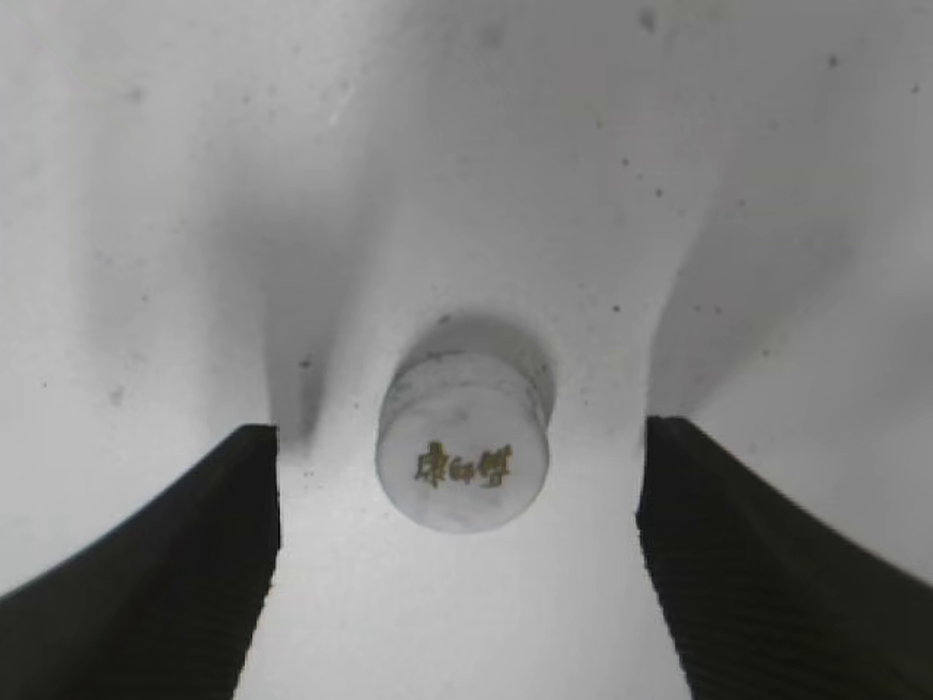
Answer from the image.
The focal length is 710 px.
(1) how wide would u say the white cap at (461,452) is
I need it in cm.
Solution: The white cap at (461,452) has a width of 2.6 centimeters.
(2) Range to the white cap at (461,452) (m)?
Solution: The distance from the camera to the white cap at (461,452) is 0.110 meters.
